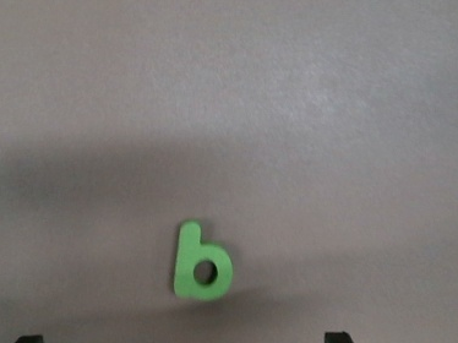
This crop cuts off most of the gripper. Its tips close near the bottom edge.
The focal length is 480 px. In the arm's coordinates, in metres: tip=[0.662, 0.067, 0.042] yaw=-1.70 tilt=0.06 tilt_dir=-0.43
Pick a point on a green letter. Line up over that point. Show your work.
Green letter: pixel (200, 262)
Spot straight below the gripper: (189, 300)
Error right in the image ≈ 0.004 m
Error up in the image ≈ 0.015 m
Image right, in the arm's axes = (cos(yaw), sin(yaw)) = (cos(-1.70), sin(-1.70)) = (-0.129, -0.992)
Image up, in the arm's axes = (-sin(yaw), cos(yaw)) = (0.992, -0.129)
Move = error right × image right + error up × image up = 0.004 × (-0.129, -0.992) + 0.015 × (0.992, -0.129) = (0.014, -0.006) m
New position = tip + move = (0.662, 0.067) + (0.014, -0.006) = (0.676, 0.061) m
Distance to move = √(0.014² + (-0.006)²) = 0.015 m
Lined up already (within 0.02 m)? 0.015 < 0.02, so yes
